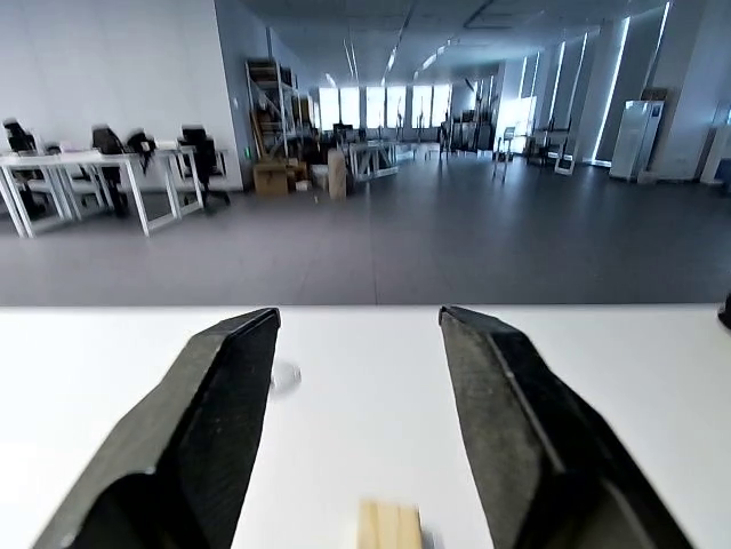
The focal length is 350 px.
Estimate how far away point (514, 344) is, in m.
0.069
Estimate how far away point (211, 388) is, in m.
0.062
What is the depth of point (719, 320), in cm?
41.3
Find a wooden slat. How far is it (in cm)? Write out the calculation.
Pixel: (386, 525)
Opposite edges: (359, 524), (419, 524)
Apparent size = 419 - 359 = 60 px
Physical size: about 3.3 cm
Distance = focal length * physical size / apparent size = 350 * 3.3 / 60 = 19.2 cm
